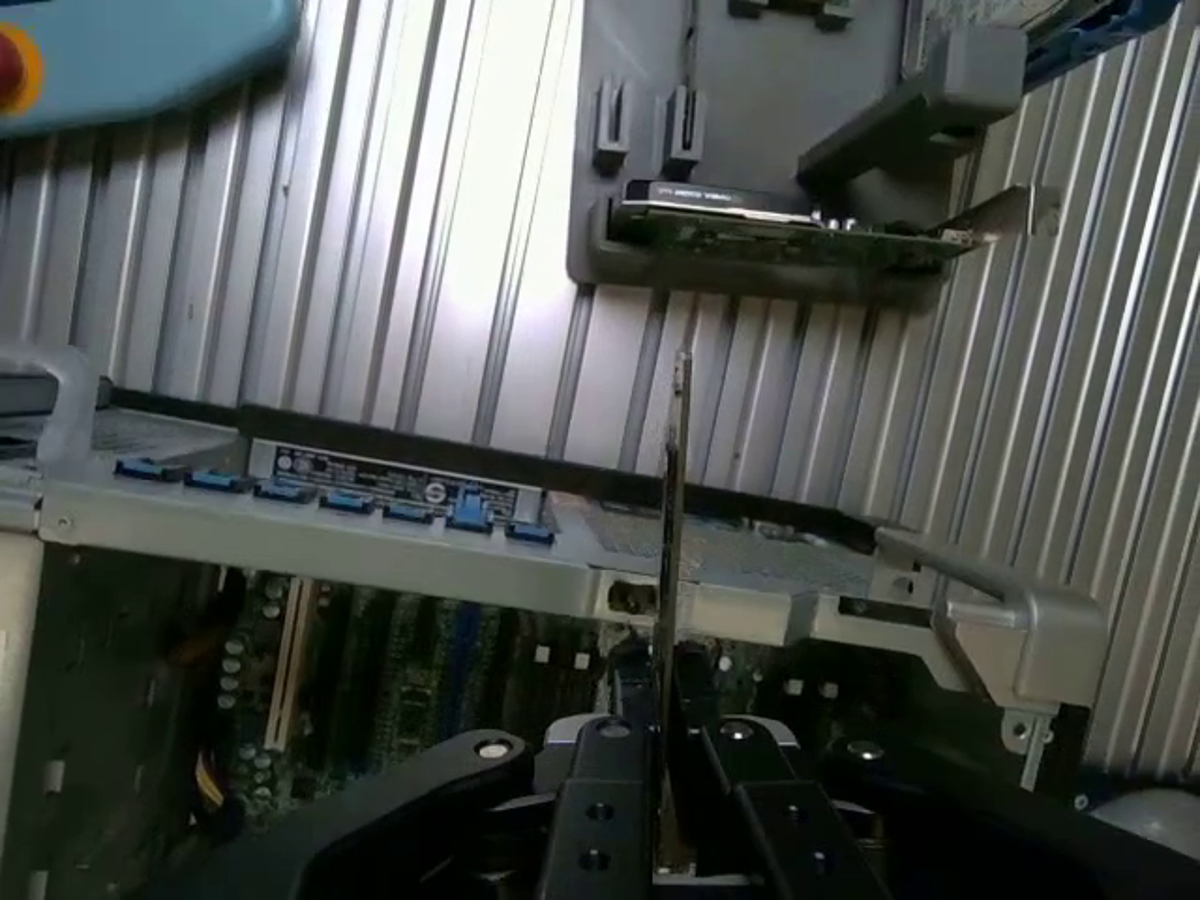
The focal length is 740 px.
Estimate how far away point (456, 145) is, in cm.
36.6
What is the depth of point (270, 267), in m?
0.359
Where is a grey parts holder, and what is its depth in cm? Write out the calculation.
Location: (702, 92)
Endpoints: (575, 131), (953, 158)
Size in the image = sqrt((953 - 575)^2 + (158 - 131)^2) = 379 px
Real size ≈ 19.4 cm
Distance from the camera = focal length * real size / size in the image = 740 * 19.4 / 379 = 37.9 cm
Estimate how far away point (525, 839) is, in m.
0.098
